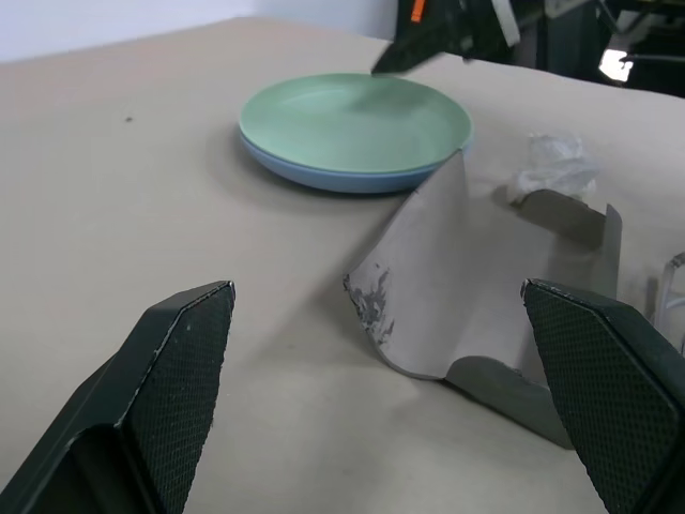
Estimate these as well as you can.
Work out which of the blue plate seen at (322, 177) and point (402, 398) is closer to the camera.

Point (402, 398), by the look of it.

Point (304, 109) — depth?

390 mm, roughly.

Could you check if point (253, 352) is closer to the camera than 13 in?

Yes.

